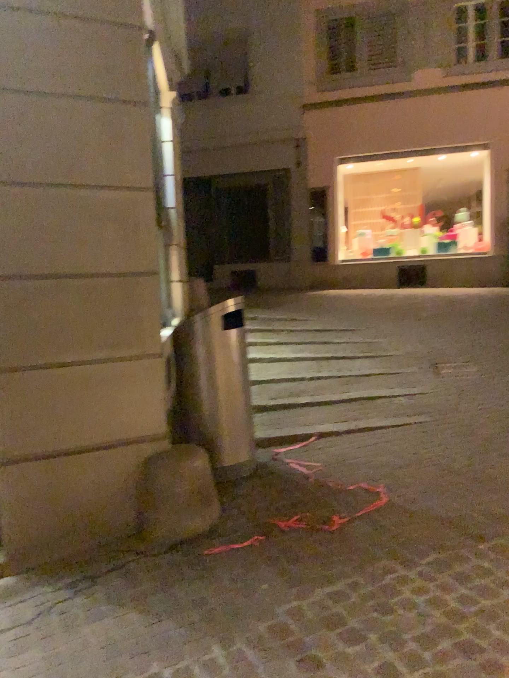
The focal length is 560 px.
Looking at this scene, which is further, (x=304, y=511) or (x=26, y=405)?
(x=304, y=511)

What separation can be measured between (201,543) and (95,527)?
0.63 metres

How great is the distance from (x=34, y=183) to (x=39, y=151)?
168 mm

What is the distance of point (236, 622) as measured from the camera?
7.70 feet

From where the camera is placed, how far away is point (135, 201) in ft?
10.4

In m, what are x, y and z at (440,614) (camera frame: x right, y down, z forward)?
(0.75, 1.13, 2.26)

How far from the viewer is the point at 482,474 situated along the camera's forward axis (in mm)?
3389

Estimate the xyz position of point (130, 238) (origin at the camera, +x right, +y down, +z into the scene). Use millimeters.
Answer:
(-691, -522, 3160)

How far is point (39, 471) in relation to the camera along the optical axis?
9.91ft

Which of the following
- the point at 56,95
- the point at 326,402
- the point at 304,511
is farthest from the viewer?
the point at 326,402

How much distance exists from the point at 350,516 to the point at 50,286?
2.04 metres

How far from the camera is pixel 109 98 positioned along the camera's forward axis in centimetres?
306

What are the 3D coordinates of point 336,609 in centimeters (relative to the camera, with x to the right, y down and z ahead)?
(35, 115, 234)

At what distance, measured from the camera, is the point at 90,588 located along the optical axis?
273 centimetres

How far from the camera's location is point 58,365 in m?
3.03

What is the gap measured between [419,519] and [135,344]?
182 cm

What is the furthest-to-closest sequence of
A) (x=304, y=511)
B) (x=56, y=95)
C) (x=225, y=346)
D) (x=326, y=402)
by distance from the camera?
(x=326, y=402) → (x=225, y=346) → (x=304, y=511) → (x=56, y=95)

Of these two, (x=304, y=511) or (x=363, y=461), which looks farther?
(x=363, y=461)

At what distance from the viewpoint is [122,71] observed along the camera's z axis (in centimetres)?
307

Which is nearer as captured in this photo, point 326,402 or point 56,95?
point 56,95

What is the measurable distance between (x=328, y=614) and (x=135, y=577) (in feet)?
3.28

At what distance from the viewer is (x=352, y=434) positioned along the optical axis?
4230 millimetres

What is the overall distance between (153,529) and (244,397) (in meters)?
1.03
